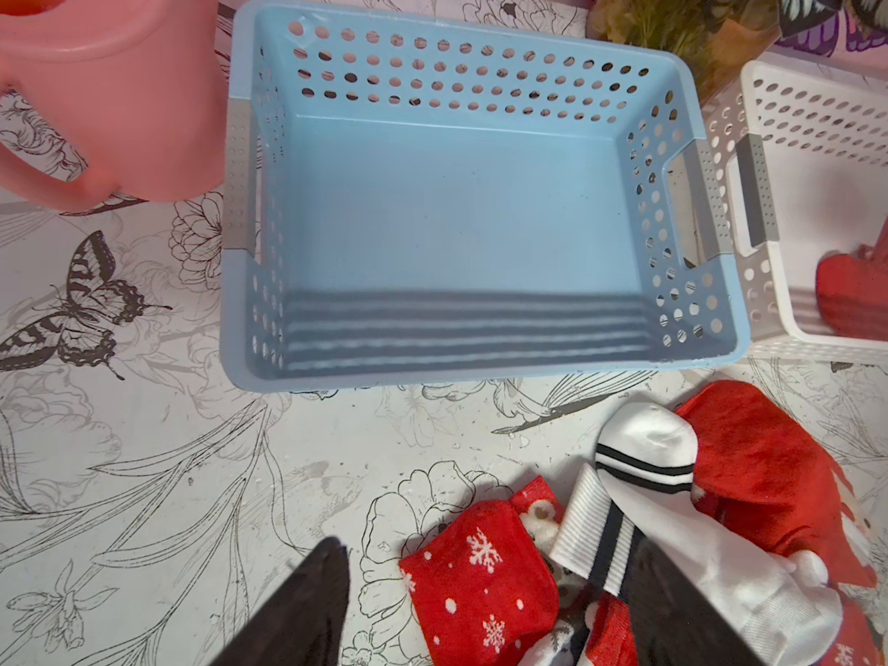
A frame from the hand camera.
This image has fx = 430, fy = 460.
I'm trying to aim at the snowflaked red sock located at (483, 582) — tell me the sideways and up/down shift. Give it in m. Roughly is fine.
left by 0.00, down by 0.15
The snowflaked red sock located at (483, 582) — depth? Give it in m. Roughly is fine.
0.25
